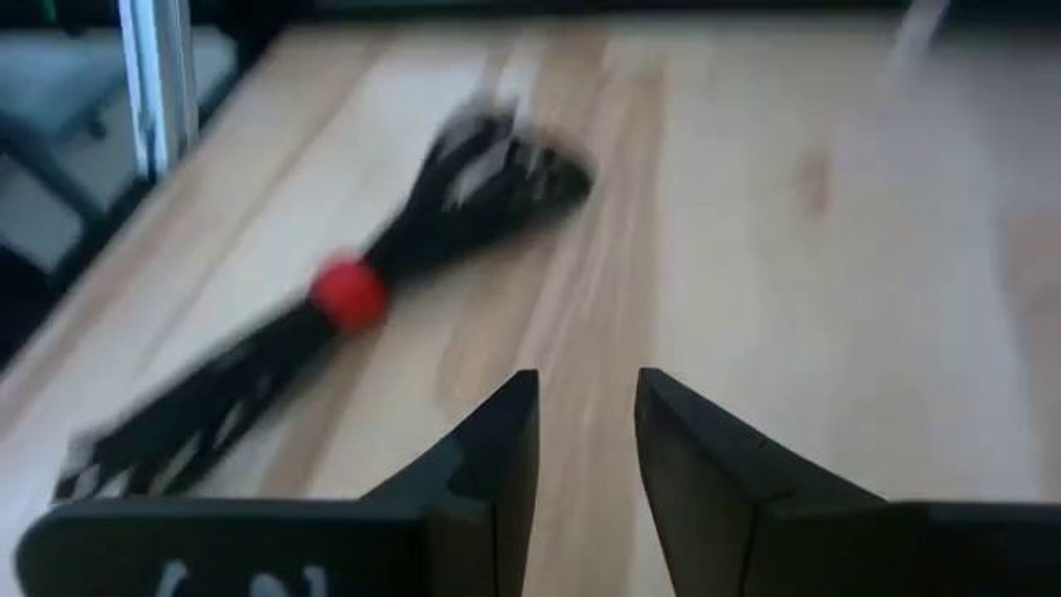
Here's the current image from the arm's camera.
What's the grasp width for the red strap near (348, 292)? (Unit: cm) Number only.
2.4
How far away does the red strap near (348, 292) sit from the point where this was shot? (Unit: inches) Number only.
6.5
